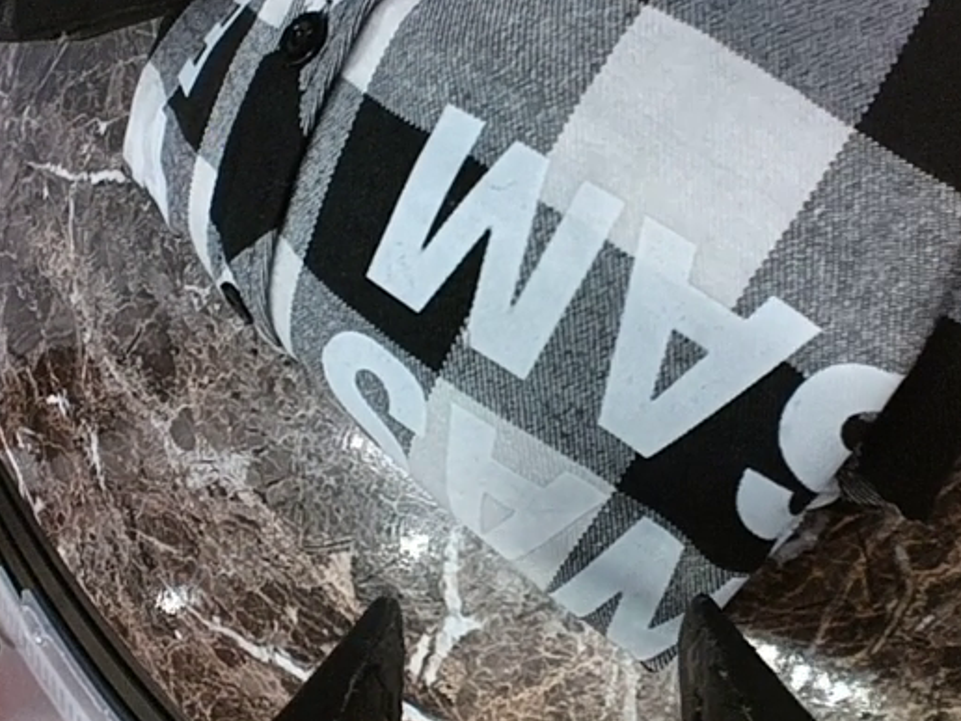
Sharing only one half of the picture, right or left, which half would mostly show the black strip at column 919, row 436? right
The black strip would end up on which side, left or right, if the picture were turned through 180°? left
